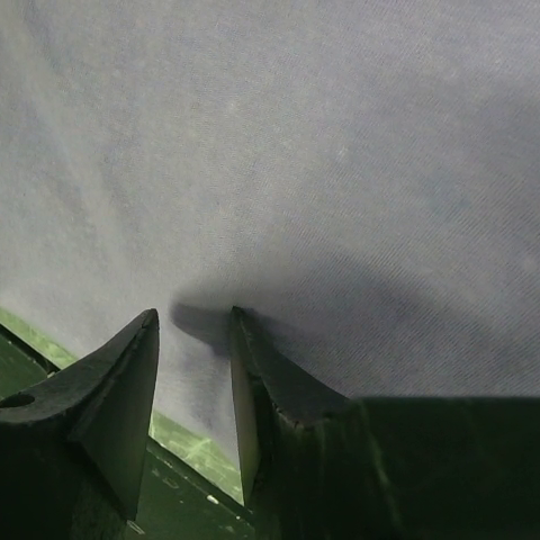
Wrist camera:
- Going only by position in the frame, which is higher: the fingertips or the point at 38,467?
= The fingertips.
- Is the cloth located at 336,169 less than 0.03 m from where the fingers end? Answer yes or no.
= No.
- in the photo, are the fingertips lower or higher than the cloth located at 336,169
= Lower.
